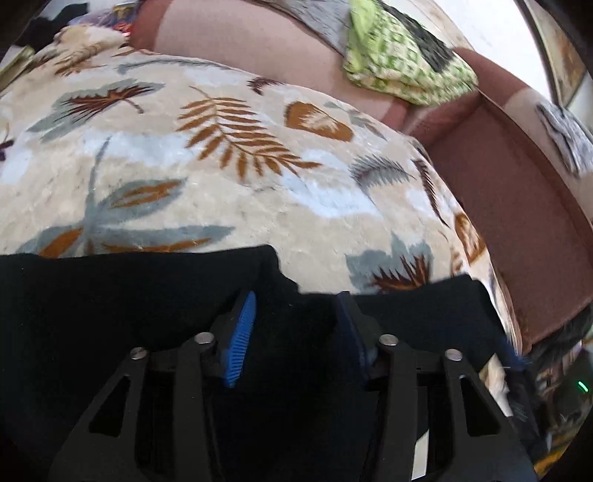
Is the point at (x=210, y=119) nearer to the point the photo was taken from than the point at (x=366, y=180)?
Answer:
yes
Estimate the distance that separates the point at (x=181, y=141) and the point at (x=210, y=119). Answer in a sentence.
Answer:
The distance from the point at (x=181, y=141) to the point at (x=210, y=119) is 5.8 cm.
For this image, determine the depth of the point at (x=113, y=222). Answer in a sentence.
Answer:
The point at (x=113, y=222) sits 9.9 cm from the camera.
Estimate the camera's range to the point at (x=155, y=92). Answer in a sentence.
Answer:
Measured from the camera, the point at (x=155, y=92) is 17.9 cm away.
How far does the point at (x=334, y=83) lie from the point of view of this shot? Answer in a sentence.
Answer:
The point at (x=334, y=83) sits 45.7 cm from the camera.
